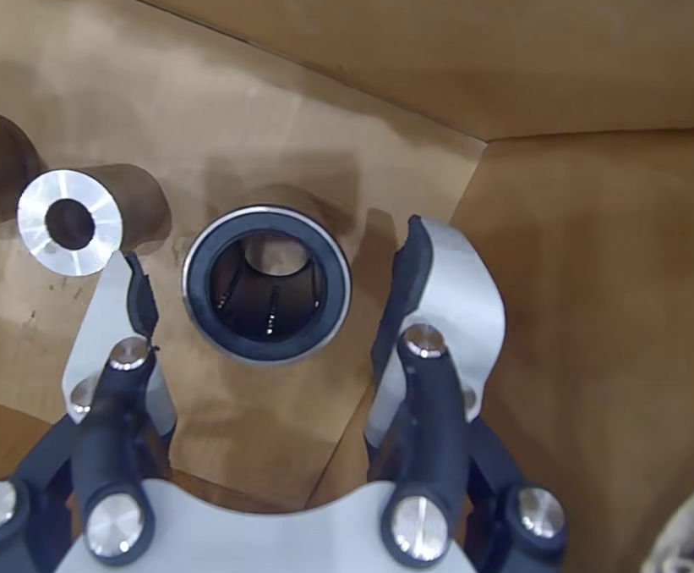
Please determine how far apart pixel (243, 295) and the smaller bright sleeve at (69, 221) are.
7 cm.

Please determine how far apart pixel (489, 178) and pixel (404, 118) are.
4 cm.

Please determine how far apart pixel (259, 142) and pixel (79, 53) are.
9 cm.

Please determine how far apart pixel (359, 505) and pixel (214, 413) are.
16 cm.

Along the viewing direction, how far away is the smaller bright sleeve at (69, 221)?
13 cm.

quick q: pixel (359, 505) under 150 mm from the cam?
Yes.

